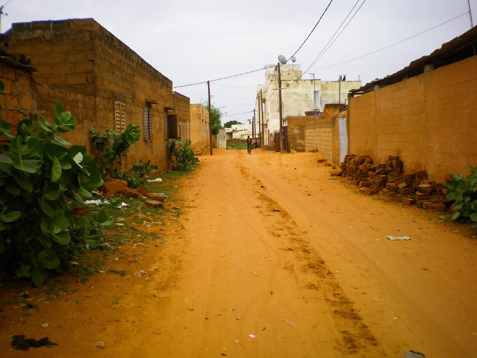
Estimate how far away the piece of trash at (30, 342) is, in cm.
305.1
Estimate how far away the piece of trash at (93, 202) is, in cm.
770.3
